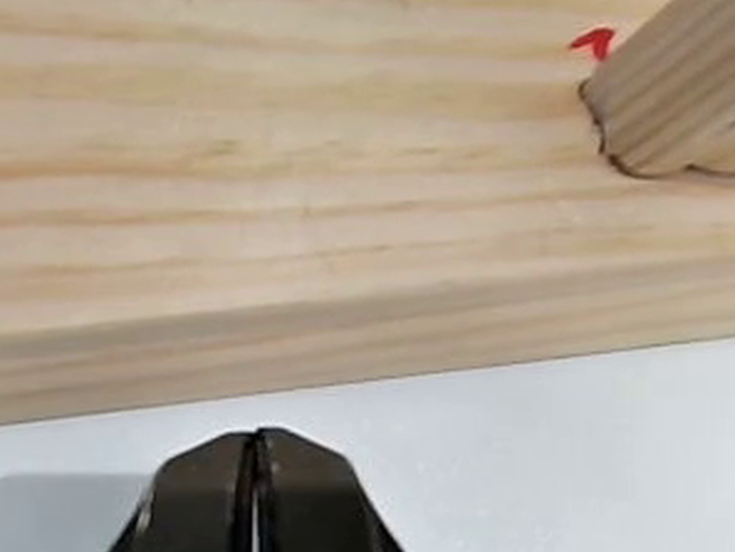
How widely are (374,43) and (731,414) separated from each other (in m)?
0.086

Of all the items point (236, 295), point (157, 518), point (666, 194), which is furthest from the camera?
point (666, 194)

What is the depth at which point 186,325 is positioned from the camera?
102 mm

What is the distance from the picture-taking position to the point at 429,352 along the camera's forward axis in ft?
0.409

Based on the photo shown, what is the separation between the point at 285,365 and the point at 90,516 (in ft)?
0.126

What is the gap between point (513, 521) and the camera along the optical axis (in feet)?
0.390

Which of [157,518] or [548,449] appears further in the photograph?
[548,449]

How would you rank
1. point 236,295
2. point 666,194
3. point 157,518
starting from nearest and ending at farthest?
point 157,518 < point 236,295 < point 666,194

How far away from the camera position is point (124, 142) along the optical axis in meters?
0.111

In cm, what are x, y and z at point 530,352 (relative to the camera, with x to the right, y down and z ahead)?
(2.7, 1.3, 13.3)

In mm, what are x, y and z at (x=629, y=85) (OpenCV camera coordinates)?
(37, -27, 123)

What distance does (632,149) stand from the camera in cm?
12.4

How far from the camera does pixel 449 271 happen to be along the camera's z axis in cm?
11.1

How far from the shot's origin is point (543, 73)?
13.2cm

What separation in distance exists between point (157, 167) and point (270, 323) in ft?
0.094

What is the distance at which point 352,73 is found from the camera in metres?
0.125

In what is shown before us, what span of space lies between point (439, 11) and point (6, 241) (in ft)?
0.260

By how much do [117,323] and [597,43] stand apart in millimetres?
91

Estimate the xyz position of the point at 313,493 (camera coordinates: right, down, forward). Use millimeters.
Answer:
(-6, 23, 78)

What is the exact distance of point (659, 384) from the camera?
137mm

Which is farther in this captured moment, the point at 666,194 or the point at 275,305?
the point at 666,194

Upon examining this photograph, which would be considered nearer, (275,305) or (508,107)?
(275,305)
